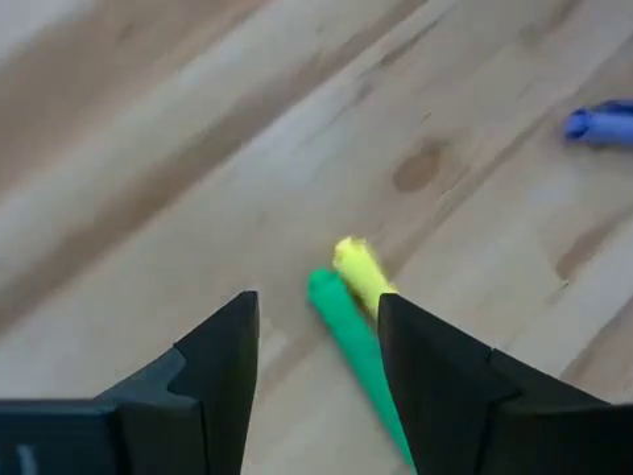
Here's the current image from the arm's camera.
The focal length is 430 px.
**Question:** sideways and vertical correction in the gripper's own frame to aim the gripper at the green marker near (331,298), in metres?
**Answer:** right by 0.011m, then down by 0.039m

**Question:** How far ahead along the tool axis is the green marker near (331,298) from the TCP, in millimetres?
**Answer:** approximately 85mm

